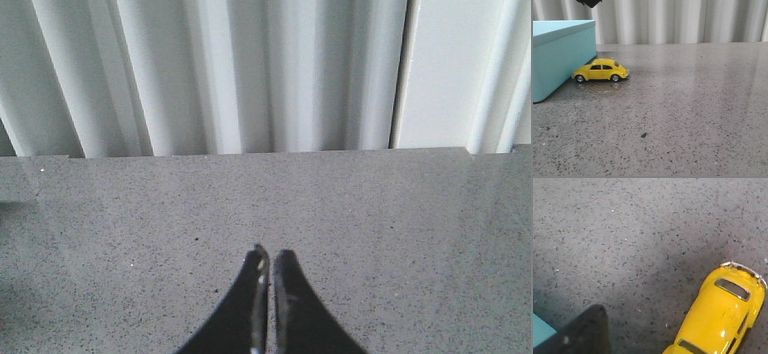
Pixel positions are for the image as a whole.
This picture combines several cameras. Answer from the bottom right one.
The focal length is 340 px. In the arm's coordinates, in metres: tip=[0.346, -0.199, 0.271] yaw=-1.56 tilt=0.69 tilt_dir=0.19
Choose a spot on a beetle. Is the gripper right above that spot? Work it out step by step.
Beetle: pixel (712, 337)
Where the gripper would land: (716, 352)
Offset right in the picture ≈ -0.003 m
Offset up in the picture ≈ 0.010 m
Picture right, in the arm's axes = (cos(yaw), sin(yaw)) = (cos(-1.56), sin(-1.56)) = (0.011, -1.000)
Picture up, in the arm's axes = (-sin(yaw), cos(yaw)) = (1.000, 0.011)
Move = offset right × picture right + offset up × picture up = -0.003 × (0.011, -1.000) + 0.010 × (1.000, 0.011) = (0.010, 0.003) m
Goal = tip + move = (0.346, -0.199) + (0.010, 0.003) = (0.356, -0.196) m
Distance to move = √(0.010² + 0.003²) = 0.010 m
Lined up (within 0.02 m)? 0.010 < 0.02, so yes
